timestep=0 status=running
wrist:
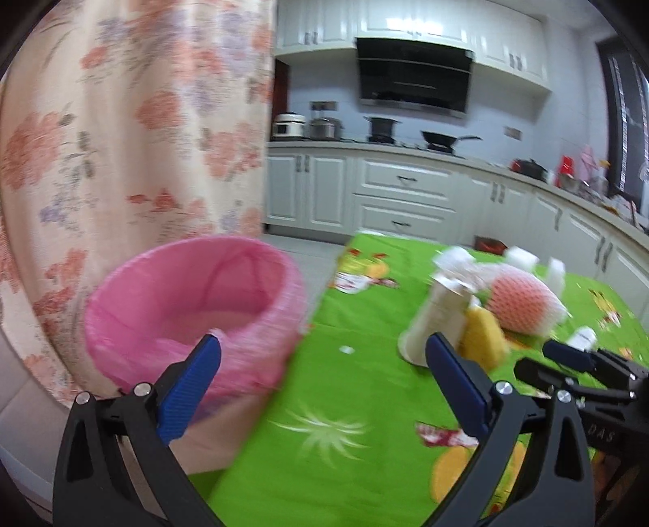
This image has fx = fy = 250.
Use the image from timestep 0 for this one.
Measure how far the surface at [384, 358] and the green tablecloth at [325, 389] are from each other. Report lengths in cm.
7.2 cm

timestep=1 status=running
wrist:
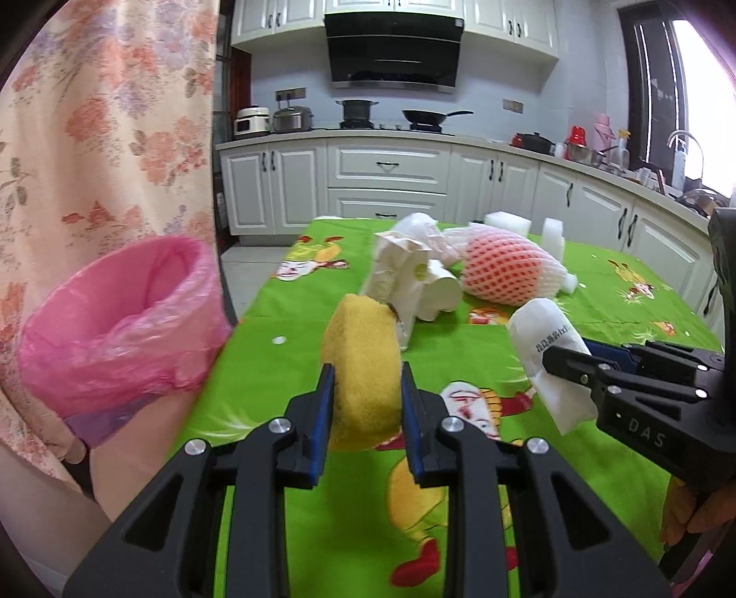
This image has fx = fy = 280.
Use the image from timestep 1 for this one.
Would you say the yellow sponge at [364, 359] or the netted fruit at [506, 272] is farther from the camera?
The netted fruit

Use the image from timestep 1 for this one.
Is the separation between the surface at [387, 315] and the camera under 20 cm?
Yes

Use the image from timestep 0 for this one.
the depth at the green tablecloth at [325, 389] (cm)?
21.3 cm

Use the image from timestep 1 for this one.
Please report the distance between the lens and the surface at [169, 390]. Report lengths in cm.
16.1 cm

